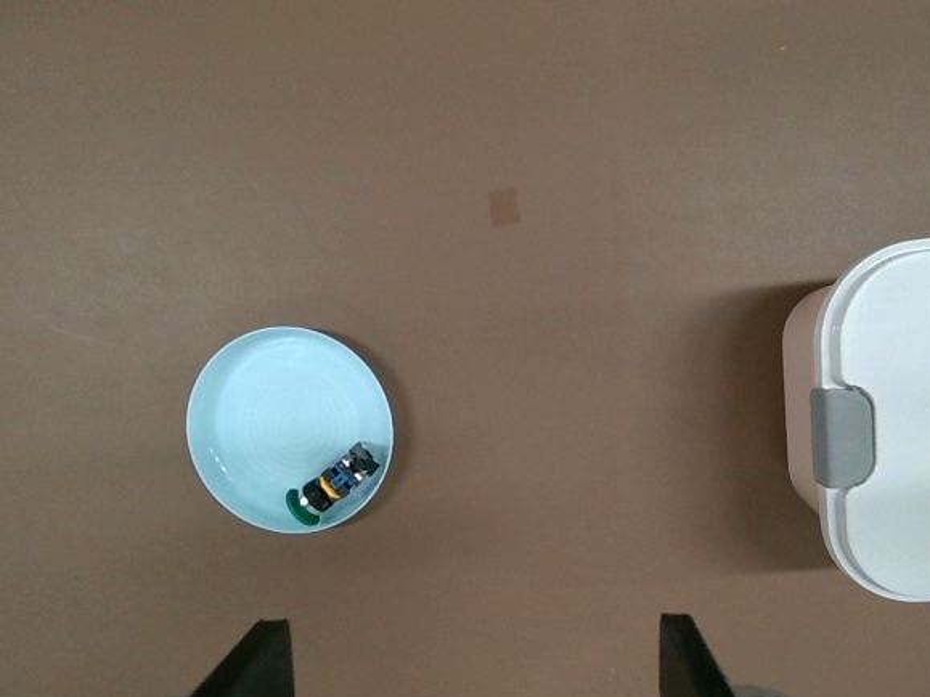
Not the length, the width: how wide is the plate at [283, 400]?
18.5 cm.
